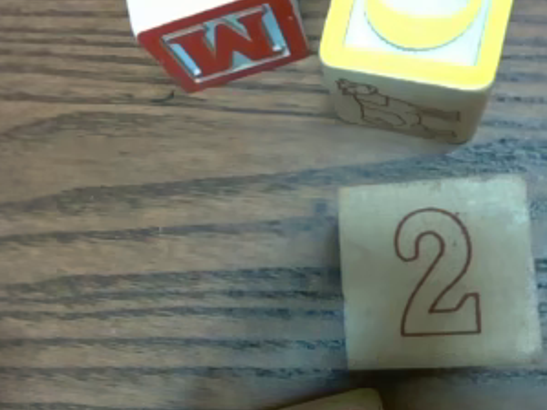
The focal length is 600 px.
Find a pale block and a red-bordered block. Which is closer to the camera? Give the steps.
Pale block: at (419, 13), depth ≈ 10.0 cm
Red-bordered block: at (240, 39), depth ≈ 12.0 cm
Depths: 10.0 < 12.0
Closer: pale block
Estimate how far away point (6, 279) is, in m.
0.144
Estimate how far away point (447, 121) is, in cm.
11.4
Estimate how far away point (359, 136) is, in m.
0.130
